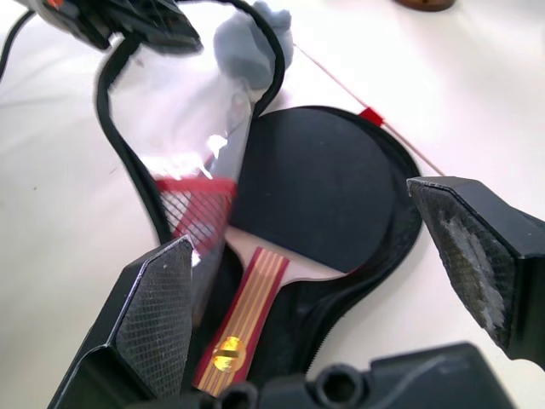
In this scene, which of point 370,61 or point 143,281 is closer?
point 143,281

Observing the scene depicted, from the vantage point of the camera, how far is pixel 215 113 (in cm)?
31.6

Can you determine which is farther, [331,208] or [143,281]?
[331,208]

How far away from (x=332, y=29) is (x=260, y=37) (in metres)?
0.167

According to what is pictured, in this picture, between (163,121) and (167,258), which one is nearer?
(167,258)

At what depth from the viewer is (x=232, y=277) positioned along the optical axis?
237 millimetres

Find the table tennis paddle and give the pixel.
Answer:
[315, 192]

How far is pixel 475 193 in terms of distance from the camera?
0.246 ft

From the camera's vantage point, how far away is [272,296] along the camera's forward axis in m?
0.233

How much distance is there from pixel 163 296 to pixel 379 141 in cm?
28.1

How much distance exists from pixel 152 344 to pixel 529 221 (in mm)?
81

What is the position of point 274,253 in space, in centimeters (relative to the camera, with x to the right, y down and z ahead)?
(0.5, 3.7, 25.1)

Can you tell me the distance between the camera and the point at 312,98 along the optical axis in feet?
1.154

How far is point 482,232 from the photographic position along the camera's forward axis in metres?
0.067

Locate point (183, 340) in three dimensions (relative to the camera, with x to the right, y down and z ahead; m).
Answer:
(-0.022, 0.035, 0.086)

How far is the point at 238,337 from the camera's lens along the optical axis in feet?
0.706

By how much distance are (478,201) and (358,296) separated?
18.4cm

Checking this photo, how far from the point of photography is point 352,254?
0.260 m
